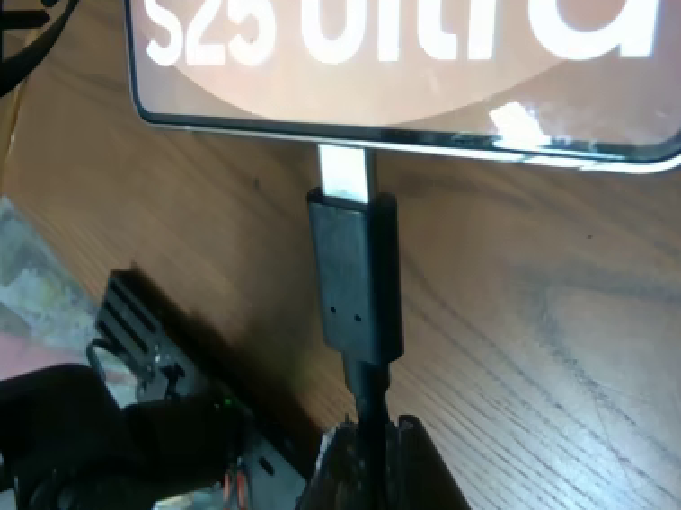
Operator: I'd like to know the distance between the charger at pixel (x=353, y=275) and point (x=345, y=189). Report lengths in millimetres.
Robot: 13
Operator: For this image, determine the depth of point (x=198, y=52). Report lengths in millimetres.
Robot: 76
Operator: What depth would a depth sensor at the camera report for the charger at pixel (x=353, y=275), in millimetres?
Robot: 85
Operator: Camera distance of point (x=345, y=189), in millimetres?
Robot: 81
Operator: Tell me the distance from the viewpoint to point (x=448, y=358). Report lengths in millimetres.
Robot: 321
Operator: So how far is point (x=211, y=363) from point (x=459, y=94), in millimetres?
Robot: 406
Operator: So how far away from us is point (x=229, y=67) in this picture, in millimetres?
Robot: 74
